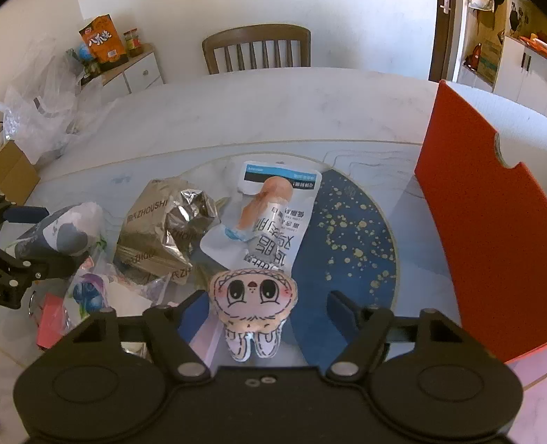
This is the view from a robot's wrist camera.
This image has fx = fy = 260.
the plush doll located at (253, 296) ↔ the table located at (274, 111) distance (mm) = 284
estimated depth of the spot at (305, 139) (mm) = 293
camera distance difference the spot at (249, 73) vs the table located at (274, 111) (mm) = 124
distance from camera to the plush doll located at (253, 296) (mm) = 143
straight-line distance the spot at (387, 204) to the spot at (232, 36) (mm) = 1037
3D distance between the spot at (438, 78) and the spot at (220, 266) (mm) = 3286
distant one of the spot at (232, 36), the spot at (351, 281) = spot at (232, 36)
